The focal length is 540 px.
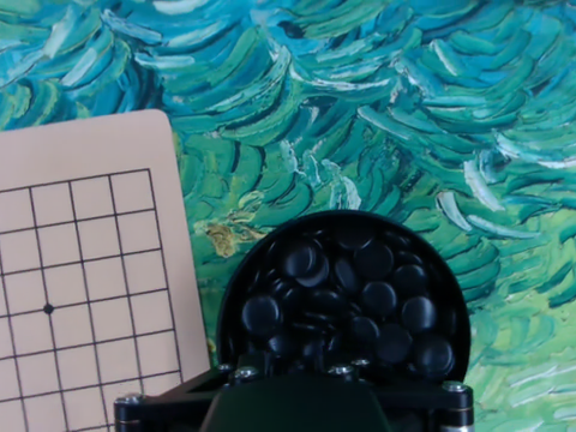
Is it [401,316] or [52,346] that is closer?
[401,316]

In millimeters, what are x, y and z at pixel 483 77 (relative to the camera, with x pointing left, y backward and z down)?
(-119, -331, -85)

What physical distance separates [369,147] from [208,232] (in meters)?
0.109

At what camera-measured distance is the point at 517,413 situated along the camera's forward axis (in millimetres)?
322

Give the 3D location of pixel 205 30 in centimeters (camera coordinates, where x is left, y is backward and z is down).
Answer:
(4.9, -32.8, -11.1)

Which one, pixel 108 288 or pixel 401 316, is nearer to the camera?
pixel 401 316

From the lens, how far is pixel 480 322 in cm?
32.4

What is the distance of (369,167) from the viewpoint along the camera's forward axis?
326mm

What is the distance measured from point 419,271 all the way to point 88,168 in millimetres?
198

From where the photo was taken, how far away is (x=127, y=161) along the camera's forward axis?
12.67 inches

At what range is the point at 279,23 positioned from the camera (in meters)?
0.329

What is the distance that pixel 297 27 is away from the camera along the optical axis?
0.330 m

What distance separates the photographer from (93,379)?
0.314 metres

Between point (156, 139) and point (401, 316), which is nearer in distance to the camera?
point (401, 316)

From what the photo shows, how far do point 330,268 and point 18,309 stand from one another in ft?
0.596

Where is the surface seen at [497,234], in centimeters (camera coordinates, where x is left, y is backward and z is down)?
(-12.7, -32.7, 1.1)

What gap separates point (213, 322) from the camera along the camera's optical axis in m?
0.319

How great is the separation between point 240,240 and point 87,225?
90mm

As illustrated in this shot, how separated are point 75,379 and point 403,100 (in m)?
0.254

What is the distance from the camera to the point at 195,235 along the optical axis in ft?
1.054

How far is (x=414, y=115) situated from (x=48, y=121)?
217 mm
